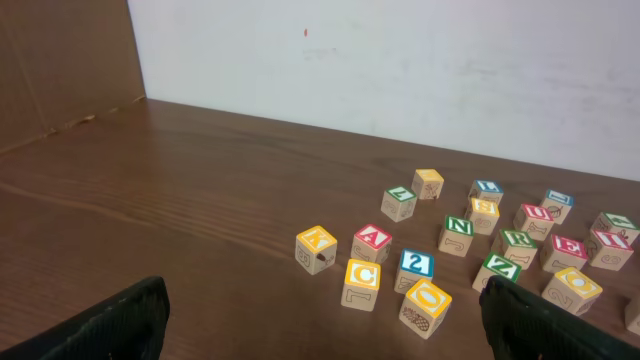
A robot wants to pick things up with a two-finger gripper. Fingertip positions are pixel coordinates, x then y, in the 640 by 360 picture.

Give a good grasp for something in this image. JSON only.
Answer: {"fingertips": [[332, 284], [387, 297]]}

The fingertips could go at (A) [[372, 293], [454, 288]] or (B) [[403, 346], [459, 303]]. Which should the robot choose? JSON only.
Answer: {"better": "B", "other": "blocked"}

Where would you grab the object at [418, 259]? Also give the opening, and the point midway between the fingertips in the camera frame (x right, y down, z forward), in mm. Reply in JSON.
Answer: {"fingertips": [[381, 272], [458, 324]], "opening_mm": 79, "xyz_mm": [86, 106, 295]}

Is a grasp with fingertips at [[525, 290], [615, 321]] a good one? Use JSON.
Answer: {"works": true}

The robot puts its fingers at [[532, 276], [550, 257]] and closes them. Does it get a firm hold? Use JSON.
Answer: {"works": false, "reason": "misses"}

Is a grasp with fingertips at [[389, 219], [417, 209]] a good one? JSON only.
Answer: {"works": true}

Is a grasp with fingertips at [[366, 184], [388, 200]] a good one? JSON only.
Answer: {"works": false, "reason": "misses"}

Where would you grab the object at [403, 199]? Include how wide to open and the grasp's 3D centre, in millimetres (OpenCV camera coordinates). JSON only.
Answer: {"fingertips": [[375, 194], [422, 225]], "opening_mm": 77, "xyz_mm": [94, 36, 409]}

